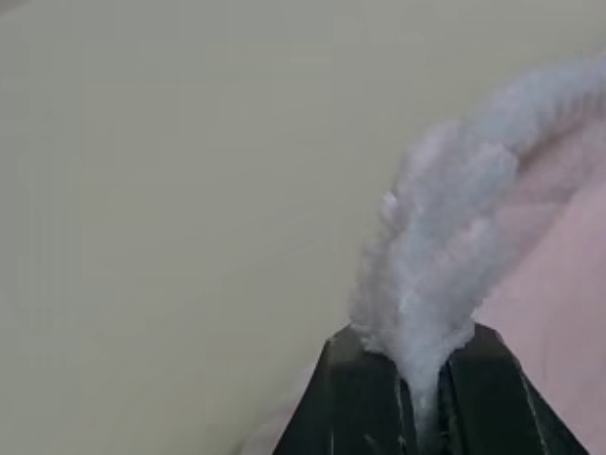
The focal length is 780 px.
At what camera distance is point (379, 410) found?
6.9 centimetres

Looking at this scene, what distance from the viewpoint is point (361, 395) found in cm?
7.1

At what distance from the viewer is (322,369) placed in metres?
0.075

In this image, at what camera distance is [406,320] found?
0.259 ft

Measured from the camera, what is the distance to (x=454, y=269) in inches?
3.34

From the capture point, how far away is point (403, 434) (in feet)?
0.221
